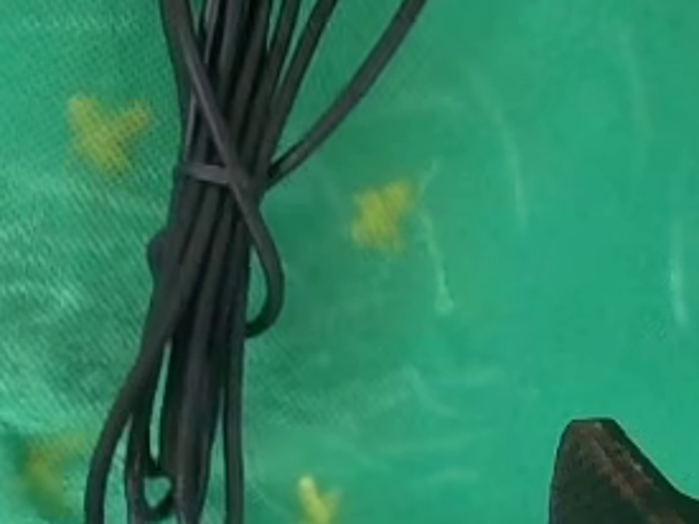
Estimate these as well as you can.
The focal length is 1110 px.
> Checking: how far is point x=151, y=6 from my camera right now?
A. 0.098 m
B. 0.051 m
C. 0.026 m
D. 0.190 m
D. 0.190 m
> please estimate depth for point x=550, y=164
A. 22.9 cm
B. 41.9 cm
A. 22.9 cm
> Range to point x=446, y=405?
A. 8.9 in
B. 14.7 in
A. 8.9 in
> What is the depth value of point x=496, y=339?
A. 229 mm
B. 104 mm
A. 229 mm
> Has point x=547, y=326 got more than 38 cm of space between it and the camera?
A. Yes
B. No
B. No
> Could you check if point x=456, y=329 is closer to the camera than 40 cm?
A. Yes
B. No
A. Yes
